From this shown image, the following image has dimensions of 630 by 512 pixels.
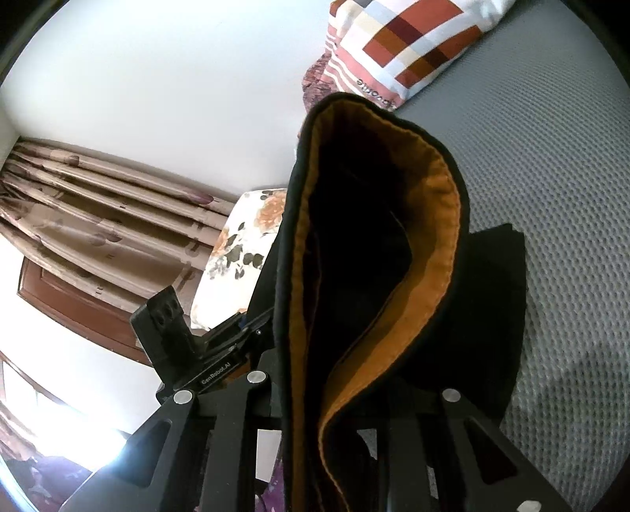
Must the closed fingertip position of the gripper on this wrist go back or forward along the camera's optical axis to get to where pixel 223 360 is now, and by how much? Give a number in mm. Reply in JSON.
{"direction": "forward", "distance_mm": 61}

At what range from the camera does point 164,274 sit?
3.410 feet

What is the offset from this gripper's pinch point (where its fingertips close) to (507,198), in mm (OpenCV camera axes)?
(151, -91, 11)

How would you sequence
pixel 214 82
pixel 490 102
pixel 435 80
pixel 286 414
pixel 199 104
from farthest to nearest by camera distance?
pixel 199 104 → pixel 214 82 → pixel 435 80 → pixel 490 102 → pixel 286 414

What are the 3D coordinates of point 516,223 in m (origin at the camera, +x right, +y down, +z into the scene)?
(0.148, -0.033, 0.130)

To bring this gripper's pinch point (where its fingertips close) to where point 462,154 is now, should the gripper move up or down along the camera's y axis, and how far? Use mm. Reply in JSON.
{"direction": "up", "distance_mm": 151}

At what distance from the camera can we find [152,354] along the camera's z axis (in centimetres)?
18.7

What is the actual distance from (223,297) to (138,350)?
720 mm

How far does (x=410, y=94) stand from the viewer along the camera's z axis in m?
0.29

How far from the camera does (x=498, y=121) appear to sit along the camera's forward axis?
0.15m

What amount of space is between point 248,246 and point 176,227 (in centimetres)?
47.5

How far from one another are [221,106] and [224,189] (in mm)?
565

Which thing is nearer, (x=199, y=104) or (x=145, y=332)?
(x=145, y=332)

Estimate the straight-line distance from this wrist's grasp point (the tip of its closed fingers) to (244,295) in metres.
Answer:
0.69

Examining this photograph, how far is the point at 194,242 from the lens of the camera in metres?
1.09

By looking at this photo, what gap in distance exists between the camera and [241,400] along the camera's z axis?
6.3 centimetres

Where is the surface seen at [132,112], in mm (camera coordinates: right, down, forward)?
(-721, -617, 605)

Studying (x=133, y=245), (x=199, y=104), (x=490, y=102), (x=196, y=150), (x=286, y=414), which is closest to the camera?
(x=286, y=414)

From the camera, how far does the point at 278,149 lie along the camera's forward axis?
0.78 meters

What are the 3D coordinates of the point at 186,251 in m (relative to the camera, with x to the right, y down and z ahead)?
(-0.615, -0.077, 1.045)

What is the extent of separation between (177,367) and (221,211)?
1.08 meters

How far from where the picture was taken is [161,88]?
507 millimetres

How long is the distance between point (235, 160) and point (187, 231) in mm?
418

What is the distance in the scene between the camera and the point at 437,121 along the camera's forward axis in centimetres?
23.7

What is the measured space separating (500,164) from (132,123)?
1184 millimetres

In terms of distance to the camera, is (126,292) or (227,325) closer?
(227,325)
